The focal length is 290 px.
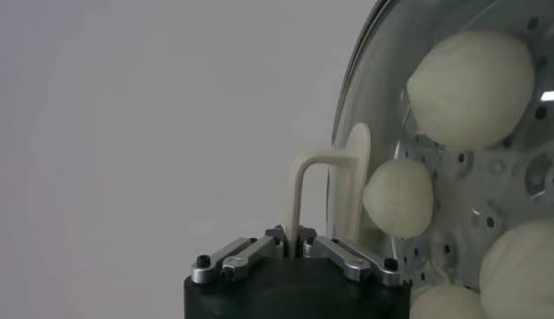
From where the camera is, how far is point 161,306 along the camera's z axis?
50.2 centimetres

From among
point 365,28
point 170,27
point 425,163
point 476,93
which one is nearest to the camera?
point 476,93

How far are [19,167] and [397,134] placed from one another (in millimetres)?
577

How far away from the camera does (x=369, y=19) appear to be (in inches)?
7.97

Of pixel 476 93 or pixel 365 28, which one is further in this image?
pixel 365 28

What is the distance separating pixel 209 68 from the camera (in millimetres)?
461

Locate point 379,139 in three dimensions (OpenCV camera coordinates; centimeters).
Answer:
(9.9, -2.0, 27.8)

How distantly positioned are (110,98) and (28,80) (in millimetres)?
129

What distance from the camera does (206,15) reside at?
45.1 cm

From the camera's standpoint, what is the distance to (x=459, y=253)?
0.696 ft

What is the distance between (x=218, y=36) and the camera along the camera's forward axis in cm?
45.6

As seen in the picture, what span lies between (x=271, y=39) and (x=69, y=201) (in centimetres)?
43.2

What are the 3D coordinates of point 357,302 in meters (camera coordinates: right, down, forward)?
(0.036, 0.064, 0.128)

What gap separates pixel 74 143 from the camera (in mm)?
465

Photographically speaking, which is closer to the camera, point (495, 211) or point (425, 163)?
point (495, 211)

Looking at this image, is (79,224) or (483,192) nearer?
(483,192)

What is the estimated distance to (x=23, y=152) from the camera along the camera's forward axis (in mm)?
463

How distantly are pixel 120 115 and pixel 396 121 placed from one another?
420 millimetres

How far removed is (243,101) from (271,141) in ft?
0.26

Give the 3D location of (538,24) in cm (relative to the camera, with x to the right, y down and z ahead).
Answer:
(14.5, -7.5, 15.7)

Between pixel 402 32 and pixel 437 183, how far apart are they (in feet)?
0.40

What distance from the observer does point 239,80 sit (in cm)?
46.5

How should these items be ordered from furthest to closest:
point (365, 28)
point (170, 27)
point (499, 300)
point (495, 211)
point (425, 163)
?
1. point (170, 27)
2. point (425, 163)
3. point (365, 28)
4. point (495, 211)
5. point (499, 300)
